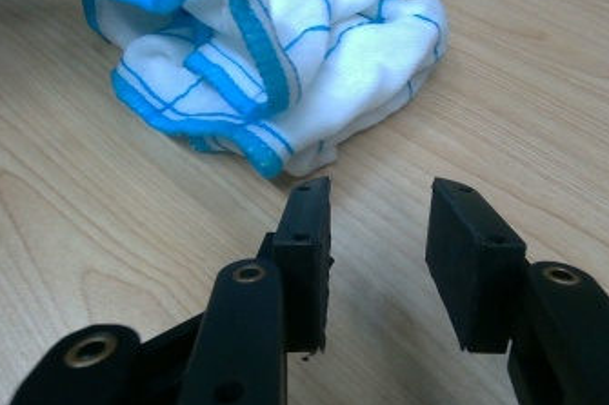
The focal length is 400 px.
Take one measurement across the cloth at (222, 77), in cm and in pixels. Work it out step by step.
Physical size ~ 12.6 cm
Endpoints: (113, 77), (426, 77)
Size in pixels = 426 - 113 = 313 px
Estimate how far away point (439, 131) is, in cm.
16.6
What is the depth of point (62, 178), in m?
0.147
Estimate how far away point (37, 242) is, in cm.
13.3
